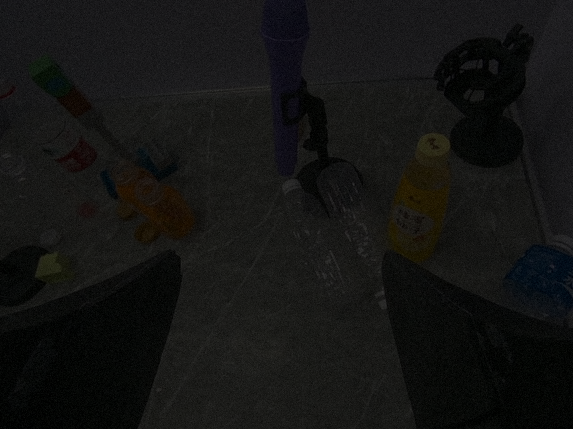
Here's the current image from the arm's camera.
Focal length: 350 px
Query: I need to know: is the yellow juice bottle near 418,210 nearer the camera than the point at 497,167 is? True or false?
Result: true
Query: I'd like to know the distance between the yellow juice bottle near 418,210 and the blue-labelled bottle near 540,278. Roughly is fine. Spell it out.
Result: eighteen centimetres
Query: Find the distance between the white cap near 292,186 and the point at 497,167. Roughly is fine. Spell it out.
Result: thirty-three centimetres
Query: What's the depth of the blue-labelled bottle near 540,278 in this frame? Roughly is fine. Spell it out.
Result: forty-one centimetres
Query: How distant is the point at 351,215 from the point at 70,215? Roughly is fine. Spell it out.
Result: forty-seven centimetres
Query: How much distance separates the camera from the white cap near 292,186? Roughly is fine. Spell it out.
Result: fifty-five centimetres
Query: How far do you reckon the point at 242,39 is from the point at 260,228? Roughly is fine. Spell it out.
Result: thirty-seven centimetres
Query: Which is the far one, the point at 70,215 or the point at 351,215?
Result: the point at 70,215
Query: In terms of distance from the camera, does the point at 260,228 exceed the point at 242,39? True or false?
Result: false
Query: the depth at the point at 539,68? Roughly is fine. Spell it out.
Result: fifty-seven centimetres
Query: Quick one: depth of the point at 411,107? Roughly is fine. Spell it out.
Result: sixty-five centimetres
